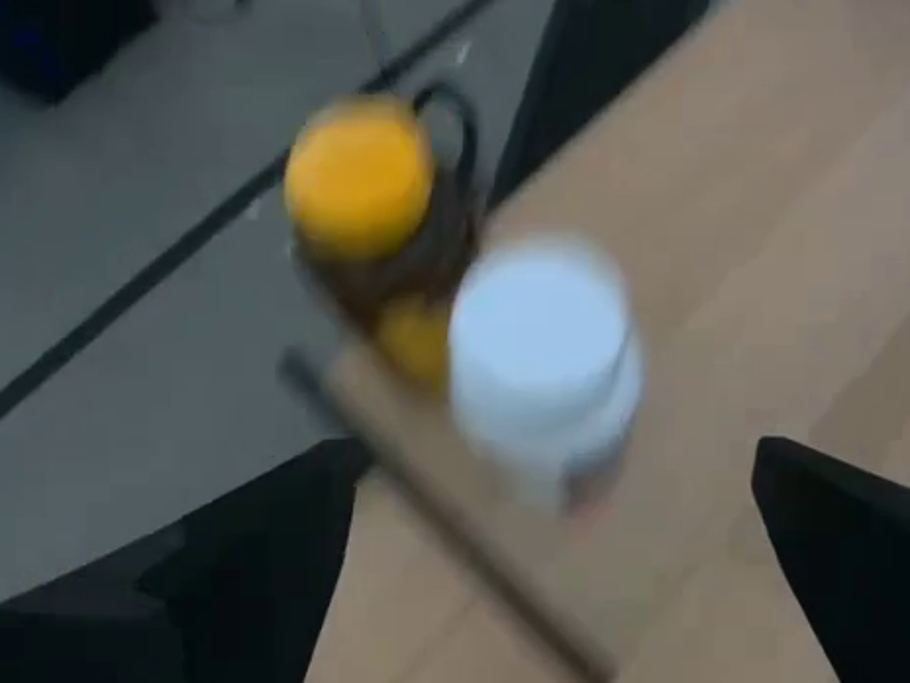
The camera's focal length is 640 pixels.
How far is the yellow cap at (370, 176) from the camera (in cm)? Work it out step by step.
True size ≈ 4.9 cm
Edges: (285, 176), (432, 176)
Size in the image = 432 - 285 = 147 px
Depth = focal length * true size / size in the image = 640 * 4.9 / 147 = 21.3 cm
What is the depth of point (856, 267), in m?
0.317
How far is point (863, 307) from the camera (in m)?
0.309
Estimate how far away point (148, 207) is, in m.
1.691
